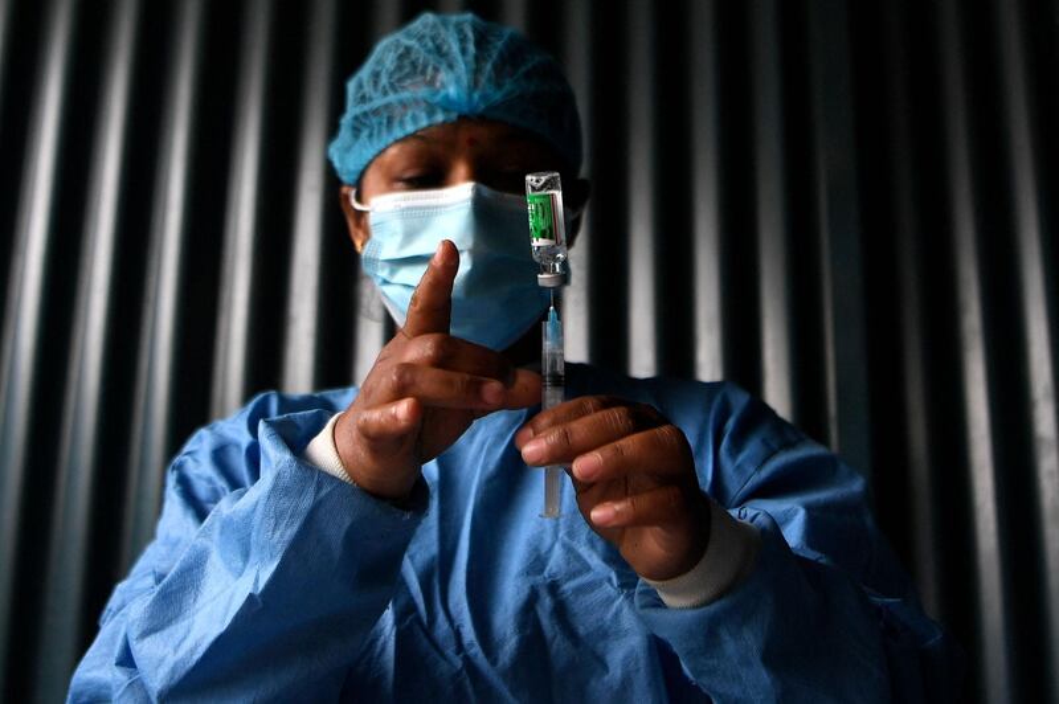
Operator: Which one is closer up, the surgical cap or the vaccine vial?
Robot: the vaccine vial
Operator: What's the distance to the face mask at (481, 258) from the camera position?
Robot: 0.893m
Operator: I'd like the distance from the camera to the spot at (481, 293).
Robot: 0.902m
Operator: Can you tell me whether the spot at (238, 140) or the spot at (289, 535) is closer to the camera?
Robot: the spot at (289, 535)
